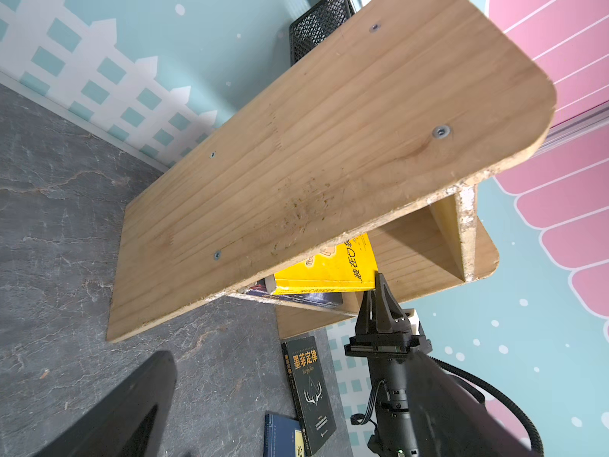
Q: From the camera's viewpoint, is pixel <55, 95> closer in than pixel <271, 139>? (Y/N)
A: N
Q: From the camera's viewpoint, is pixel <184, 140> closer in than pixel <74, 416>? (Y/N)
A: N
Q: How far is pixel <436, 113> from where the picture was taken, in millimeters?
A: 182 millimeters
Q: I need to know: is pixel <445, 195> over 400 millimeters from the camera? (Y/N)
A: N
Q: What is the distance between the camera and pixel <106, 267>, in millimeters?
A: 348 millimeters
